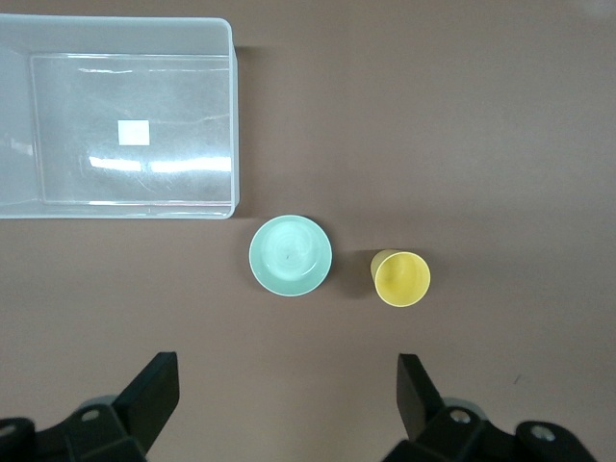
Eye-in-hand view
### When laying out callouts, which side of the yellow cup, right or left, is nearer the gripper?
Left

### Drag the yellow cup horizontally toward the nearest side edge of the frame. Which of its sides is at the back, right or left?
Left

